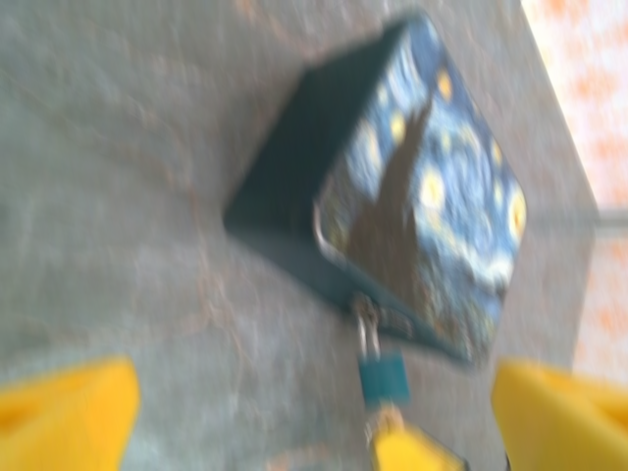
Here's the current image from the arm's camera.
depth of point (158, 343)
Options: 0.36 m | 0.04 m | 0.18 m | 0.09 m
0.18 m
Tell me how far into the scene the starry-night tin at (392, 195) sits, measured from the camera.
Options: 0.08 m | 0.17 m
0.17 m
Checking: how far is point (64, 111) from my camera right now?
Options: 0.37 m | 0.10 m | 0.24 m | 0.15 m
0.15 m
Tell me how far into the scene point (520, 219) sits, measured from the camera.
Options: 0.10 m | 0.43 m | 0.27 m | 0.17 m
0.27 m
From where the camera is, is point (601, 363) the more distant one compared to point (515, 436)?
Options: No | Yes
Yes
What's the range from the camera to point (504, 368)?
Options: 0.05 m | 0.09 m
0.09 m
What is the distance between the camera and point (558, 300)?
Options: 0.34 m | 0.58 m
0.58 m
